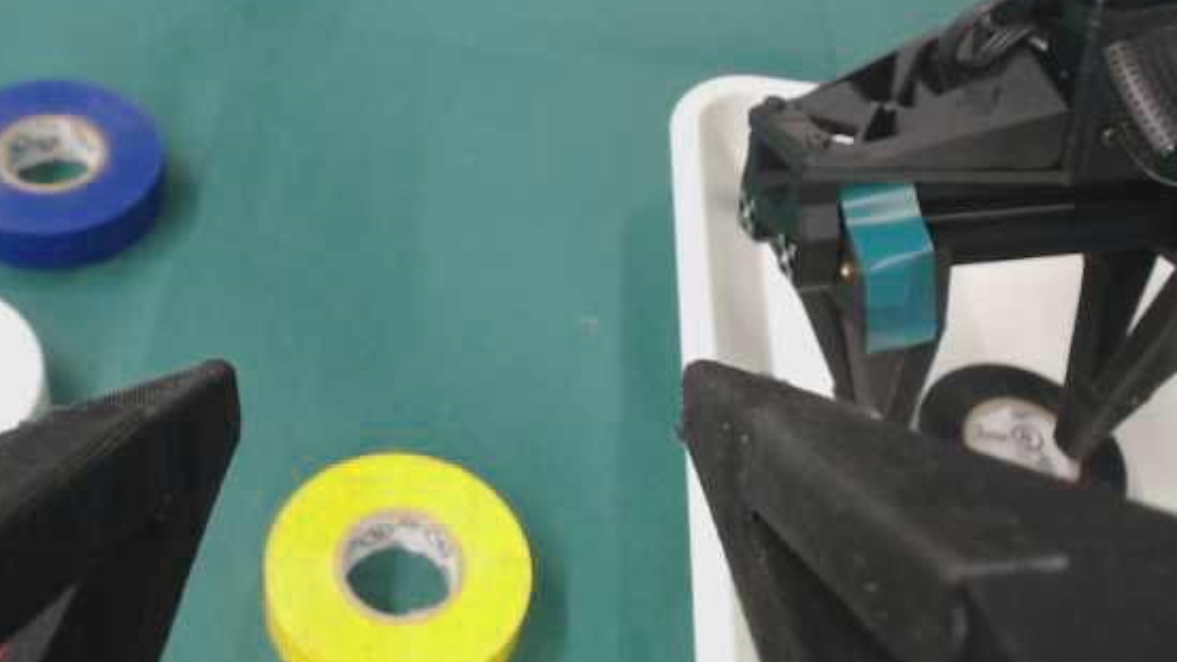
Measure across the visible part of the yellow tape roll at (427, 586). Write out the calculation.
Physical size ~ 7.1 cm
Opposite edges: (267, 586), (531, 586)
Size in the image = 531 - 267 = 264 px
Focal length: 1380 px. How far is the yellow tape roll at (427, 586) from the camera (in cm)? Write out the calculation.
Distance = focal length * physical size / size in the image = 1380 * 7.1 / 264 = 37.1 cm
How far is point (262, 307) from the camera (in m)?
0.450
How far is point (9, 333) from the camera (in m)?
0.410
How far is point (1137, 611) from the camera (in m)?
0.081
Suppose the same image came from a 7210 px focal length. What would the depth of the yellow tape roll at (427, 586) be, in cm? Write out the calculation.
Distance = focal length * physical size / size in the image = 7210 * 7.1 / 264 = 193.9 cm
